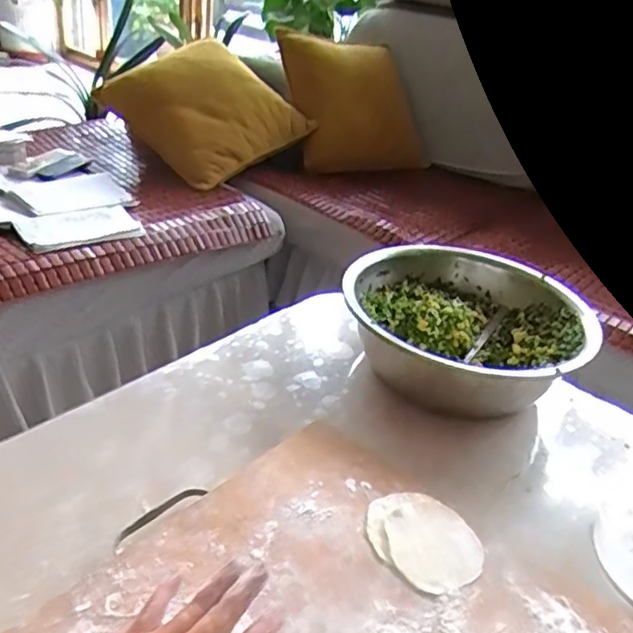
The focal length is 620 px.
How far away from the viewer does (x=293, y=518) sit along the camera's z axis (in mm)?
490

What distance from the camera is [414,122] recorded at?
1.64m

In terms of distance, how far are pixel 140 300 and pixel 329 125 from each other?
688 millimetres

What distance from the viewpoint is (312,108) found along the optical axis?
1.50 m

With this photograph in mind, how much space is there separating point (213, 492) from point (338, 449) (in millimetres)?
125

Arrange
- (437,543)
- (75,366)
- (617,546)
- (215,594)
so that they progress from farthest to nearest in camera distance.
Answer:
(75,366), (617,546), (437,543), (215,594)

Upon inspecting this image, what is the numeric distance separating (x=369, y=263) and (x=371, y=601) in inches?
16.18

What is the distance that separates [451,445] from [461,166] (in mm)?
1157

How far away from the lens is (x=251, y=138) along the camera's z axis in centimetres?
135.8

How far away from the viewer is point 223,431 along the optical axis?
595 millimetres

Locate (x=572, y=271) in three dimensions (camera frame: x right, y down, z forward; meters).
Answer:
(0.482, -0.085, 1.166)

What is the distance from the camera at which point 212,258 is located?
1191mm

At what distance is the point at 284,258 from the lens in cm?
140.0

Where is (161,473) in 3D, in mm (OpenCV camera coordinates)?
(-136, 137, 542)

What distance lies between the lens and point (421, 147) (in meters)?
1.61

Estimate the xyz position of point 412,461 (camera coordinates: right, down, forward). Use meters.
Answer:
(0.091, 0.137, 0.587)

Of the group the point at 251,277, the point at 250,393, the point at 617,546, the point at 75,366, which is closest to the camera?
the point at 617,546

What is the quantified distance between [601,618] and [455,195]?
46.28 inches

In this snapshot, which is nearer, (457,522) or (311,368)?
(457,522)

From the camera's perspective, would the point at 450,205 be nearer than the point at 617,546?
No

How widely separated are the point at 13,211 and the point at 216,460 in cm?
77.4

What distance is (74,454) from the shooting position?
54.2 cm

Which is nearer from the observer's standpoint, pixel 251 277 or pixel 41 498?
pixel 41 498
